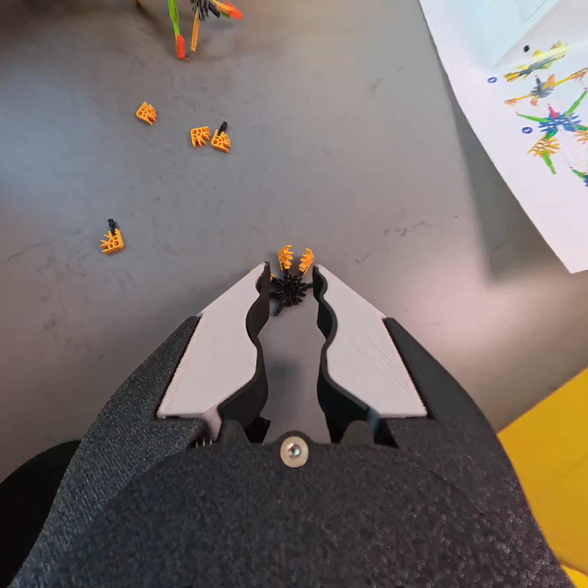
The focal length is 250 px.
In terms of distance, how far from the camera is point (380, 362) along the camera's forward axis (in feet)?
0.253

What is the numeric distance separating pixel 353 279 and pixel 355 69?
185 millimetres

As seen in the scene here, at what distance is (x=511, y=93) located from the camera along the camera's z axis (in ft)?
0.650

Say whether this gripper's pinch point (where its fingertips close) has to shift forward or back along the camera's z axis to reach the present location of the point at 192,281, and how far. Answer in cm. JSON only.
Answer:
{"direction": "forward", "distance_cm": 2.8}

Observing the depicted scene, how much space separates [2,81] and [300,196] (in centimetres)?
26.7

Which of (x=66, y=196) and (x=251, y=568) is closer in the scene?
(x=251, y=568)

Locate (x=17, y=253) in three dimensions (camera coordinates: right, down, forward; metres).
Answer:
(-0.203, -0.030, 0.182)

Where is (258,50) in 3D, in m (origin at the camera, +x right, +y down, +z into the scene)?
(-0.031, -0.211, 0.214)

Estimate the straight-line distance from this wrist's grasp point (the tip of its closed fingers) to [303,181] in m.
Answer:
0.085

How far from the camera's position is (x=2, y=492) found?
0.142 meters

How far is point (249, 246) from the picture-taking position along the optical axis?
0.185m

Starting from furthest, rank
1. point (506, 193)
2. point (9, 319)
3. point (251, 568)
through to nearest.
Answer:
1. point (506, 193)
2. point (9, 319)
3. point (251, 568)

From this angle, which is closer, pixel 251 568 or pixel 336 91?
pixel 251 568

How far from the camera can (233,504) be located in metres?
0.045

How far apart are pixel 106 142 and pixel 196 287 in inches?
5.61

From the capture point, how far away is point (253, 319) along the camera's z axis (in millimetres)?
98

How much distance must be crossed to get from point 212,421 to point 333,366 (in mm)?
37

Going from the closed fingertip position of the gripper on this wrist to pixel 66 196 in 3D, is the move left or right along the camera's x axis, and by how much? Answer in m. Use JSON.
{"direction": "left", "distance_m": 0.175}

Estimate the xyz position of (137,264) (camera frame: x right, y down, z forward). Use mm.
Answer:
(-115, -22, 182)

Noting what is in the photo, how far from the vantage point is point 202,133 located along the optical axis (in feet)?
0.644

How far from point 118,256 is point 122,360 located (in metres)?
0.076

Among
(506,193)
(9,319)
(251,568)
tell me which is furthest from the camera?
(506,193)

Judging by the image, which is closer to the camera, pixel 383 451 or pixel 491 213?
pixel 383 451

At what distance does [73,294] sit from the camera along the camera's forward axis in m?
0.177

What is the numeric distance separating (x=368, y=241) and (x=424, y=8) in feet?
0.750

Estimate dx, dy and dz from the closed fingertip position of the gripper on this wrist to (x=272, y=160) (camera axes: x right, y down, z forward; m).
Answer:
(-0.017, -0.092, 0.045)

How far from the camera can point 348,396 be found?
0.067 m
